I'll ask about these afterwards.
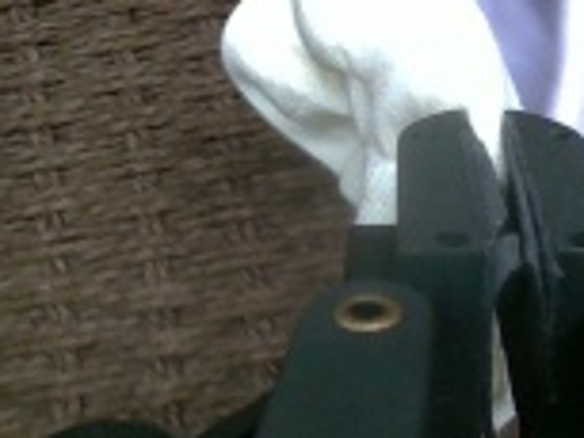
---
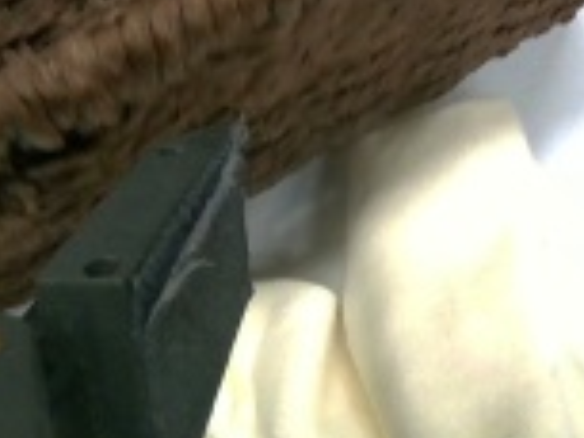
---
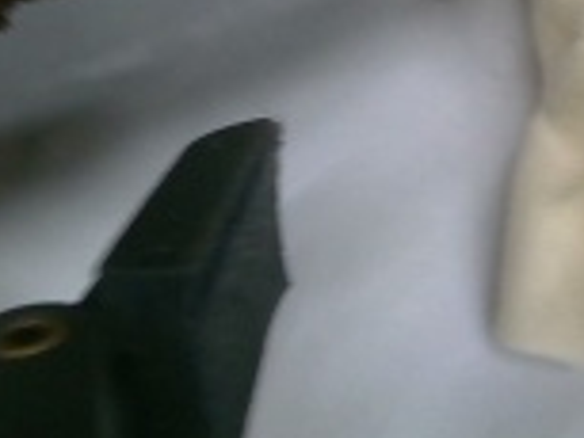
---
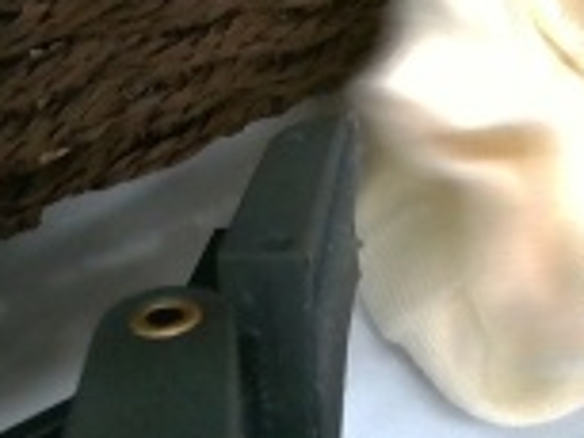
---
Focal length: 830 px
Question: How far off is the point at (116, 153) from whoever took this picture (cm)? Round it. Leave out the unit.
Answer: 14

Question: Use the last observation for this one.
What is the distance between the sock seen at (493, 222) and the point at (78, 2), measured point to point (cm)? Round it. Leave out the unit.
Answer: 7

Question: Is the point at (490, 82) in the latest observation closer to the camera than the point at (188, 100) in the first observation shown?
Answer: Yes.

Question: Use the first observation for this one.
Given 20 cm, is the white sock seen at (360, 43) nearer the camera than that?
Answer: Yes.

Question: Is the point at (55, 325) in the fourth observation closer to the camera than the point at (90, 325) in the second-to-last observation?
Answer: No.

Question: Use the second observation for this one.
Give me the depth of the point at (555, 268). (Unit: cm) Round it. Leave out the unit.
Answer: 19

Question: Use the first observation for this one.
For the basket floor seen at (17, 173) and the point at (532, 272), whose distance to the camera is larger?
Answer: basket floor seen at (17, 173)

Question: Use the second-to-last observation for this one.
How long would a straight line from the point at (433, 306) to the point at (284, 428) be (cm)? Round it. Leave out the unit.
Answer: 3

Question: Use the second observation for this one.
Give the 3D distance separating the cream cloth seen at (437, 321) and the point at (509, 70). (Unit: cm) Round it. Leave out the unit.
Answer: 8

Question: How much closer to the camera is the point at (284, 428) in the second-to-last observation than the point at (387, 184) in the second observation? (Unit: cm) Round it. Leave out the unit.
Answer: 7

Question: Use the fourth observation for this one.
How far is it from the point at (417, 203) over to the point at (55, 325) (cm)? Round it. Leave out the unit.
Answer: 6

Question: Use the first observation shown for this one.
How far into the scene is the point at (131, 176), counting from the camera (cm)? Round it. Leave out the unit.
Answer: 23

